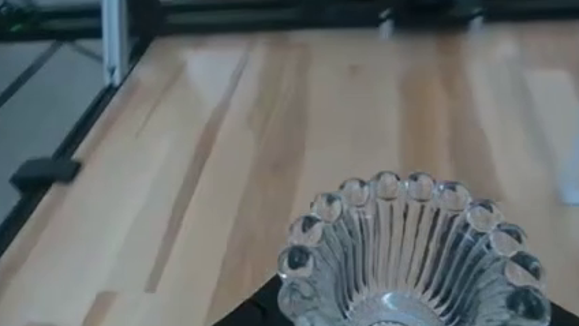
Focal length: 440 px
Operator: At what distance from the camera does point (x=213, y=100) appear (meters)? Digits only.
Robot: 0.493
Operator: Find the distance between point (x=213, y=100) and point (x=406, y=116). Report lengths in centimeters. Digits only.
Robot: 20.6
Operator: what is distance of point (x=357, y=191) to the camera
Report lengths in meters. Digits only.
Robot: 0.084
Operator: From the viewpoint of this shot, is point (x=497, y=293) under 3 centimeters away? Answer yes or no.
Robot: No
